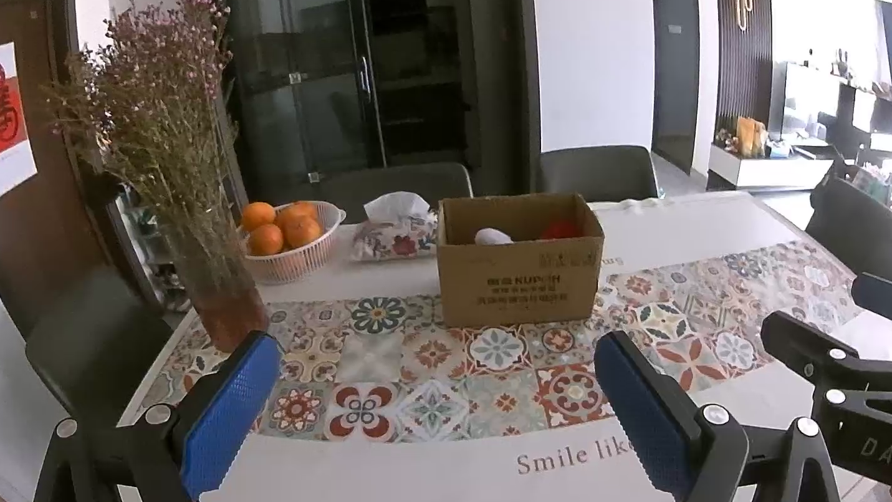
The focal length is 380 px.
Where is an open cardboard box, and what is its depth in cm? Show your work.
Pixel: (519, 275)
Edges: (437, 264), (602, 255)
Size in the image = √((602 − 437)² + (264 − 255)²) = 165 px
Real size ≈ 23.2 cm
Depth = focal length × real size / size in the image = 380 × 23.2 / 165 = 53.4 cm
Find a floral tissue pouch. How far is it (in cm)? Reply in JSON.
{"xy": [394, 232], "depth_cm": 76.1}
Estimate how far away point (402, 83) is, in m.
1.853
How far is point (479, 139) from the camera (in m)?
1.909
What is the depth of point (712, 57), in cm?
218.6
